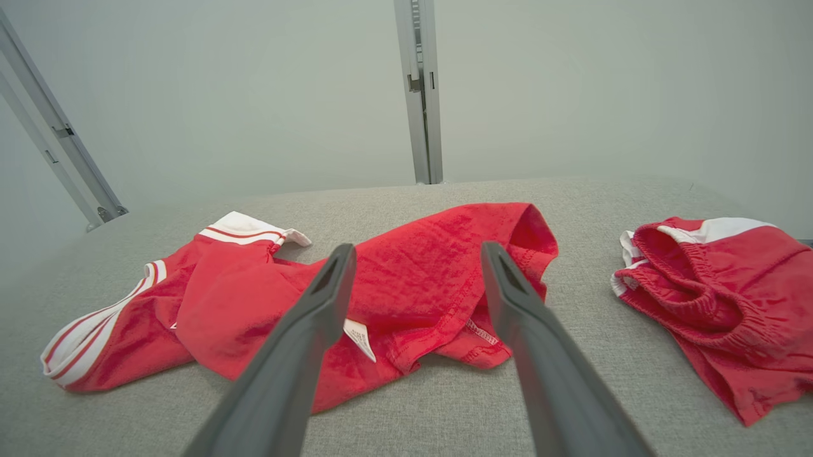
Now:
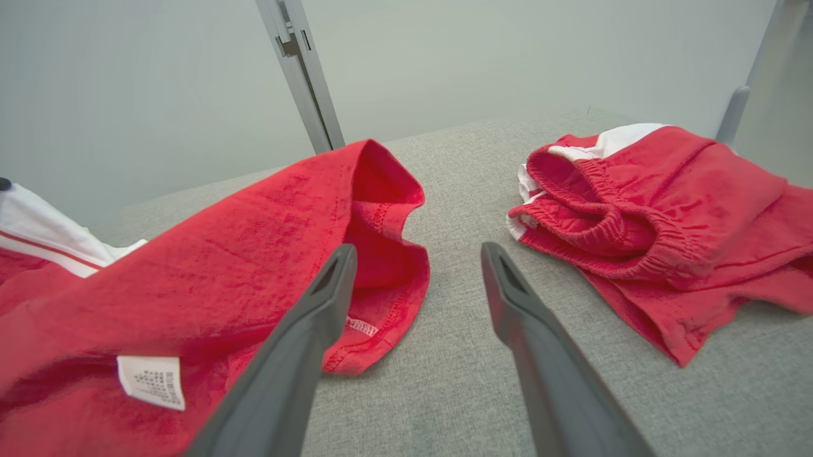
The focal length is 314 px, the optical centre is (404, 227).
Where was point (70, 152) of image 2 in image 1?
[222, 140]
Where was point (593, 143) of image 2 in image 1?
[697, 228]
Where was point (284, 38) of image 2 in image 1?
[414, 76]
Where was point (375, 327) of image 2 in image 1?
[495, 338]
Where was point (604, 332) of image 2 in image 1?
[685, 386]
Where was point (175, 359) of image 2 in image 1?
[364, 326]
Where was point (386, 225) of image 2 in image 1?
[530, 266]
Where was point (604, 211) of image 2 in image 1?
[701, 289]
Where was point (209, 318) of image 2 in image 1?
[393, 304]
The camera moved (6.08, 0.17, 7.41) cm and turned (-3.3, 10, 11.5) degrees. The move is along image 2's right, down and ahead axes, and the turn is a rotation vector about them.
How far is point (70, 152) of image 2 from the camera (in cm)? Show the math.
Same point in image 1: (222, 140)
Lens distortion: too large to triangulate
Depth ≈ 65.5 cm
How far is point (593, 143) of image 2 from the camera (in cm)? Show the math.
Same point in image 1: (697, 228)
Lens distortion: too large to triangulate
Depth ≈ 25.2 cm
